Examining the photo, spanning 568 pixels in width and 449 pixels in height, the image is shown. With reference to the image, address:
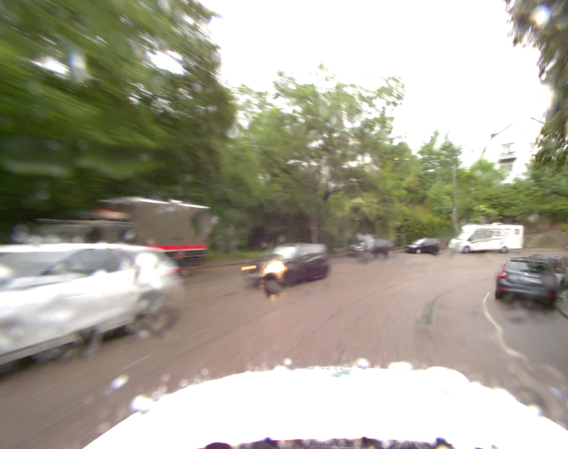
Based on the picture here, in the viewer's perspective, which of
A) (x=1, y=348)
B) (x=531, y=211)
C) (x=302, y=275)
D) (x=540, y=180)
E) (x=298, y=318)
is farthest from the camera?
(x=540, y=180)

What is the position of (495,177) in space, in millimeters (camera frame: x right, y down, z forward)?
(29374, -6505, 39778)

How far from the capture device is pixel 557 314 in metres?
7.10

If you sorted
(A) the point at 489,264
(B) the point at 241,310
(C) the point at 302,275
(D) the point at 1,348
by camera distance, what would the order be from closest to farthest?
(D) the point at 1,348, (B) the point at 241,310, (C) the point at 302,275, (A) the point at 489,264

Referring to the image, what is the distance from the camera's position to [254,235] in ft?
97.1

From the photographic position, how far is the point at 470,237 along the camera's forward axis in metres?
27.7

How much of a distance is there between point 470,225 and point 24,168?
3244cm

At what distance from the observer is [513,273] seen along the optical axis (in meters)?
8.67

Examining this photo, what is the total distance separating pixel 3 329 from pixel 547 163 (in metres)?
14.9

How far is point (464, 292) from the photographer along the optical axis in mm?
10106

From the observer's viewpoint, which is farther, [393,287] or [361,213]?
[361,213]

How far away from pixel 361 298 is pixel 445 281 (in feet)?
21.3

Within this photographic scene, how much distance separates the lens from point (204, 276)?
13.5 m

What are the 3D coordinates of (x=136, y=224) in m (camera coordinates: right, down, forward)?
(-5.11, 0.06, 11.80)

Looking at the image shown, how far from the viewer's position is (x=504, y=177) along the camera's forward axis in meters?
41.9

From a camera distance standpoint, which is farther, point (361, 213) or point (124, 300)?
point (361, 213)

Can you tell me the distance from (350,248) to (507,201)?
22.2 metres

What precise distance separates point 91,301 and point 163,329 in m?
1.43

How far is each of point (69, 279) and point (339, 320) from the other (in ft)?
14.8

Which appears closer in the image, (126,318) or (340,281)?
(126,318)

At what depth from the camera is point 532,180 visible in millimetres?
35200

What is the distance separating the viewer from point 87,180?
20.4 metres

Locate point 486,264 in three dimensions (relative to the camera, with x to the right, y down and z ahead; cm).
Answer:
(1466, 277, 2025)
